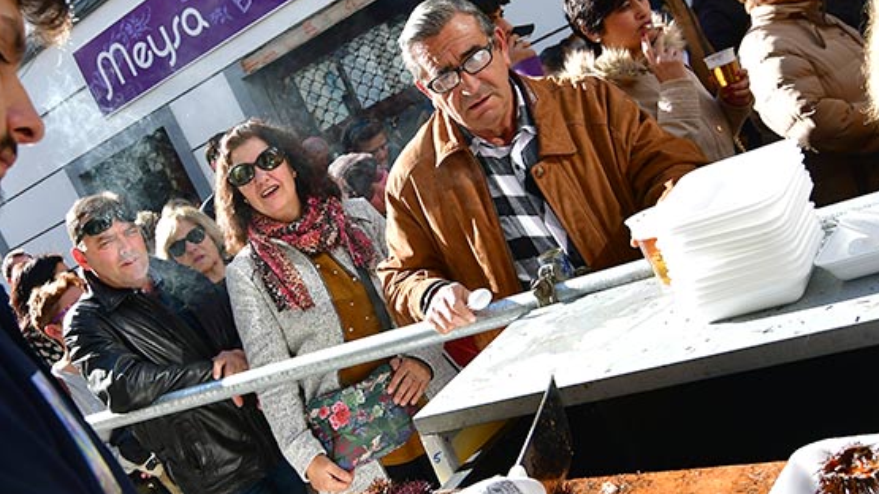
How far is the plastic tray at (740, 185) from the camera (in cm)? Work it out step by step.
Endpoints: (655, 224), (807, 173)
Actual size ≈ 39.0 cm
Size in the image = √((807 - 655)² + (224 - 173)²) = 160 px
Focal length ≈ 870 px
Depth = focal length × actual size / size in the image = 870 × 39.0 / 160 = 212.1 cm
